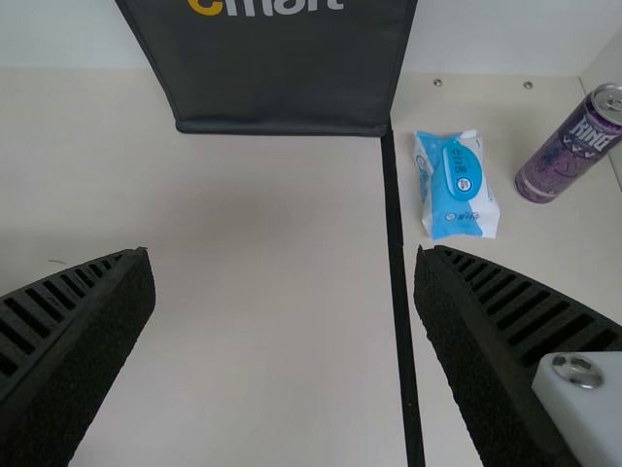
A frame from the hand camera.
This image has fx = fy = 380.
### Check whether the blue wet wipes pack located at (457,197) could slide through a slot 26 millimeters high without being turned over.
No

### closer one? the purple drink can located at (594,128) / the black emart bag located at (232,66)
purple drink can

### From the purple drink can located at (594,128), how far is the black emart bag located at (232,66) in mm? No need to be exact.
385

